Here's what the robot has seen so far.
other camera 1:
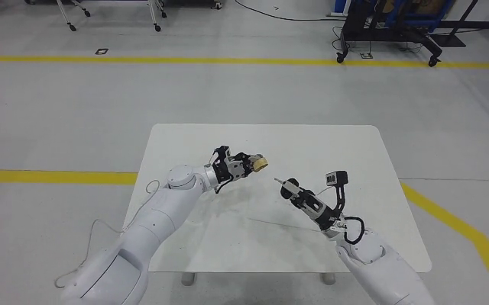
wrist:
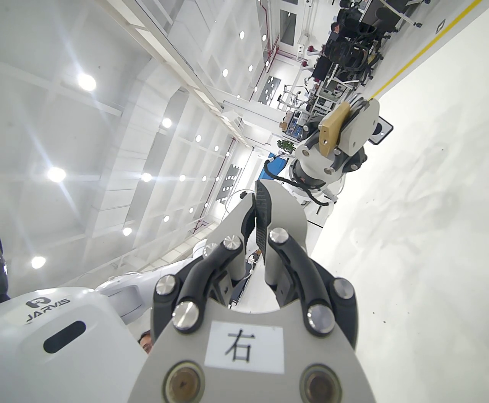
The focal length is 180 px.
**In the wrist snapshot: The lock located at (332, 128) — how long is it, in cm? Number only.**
4.7

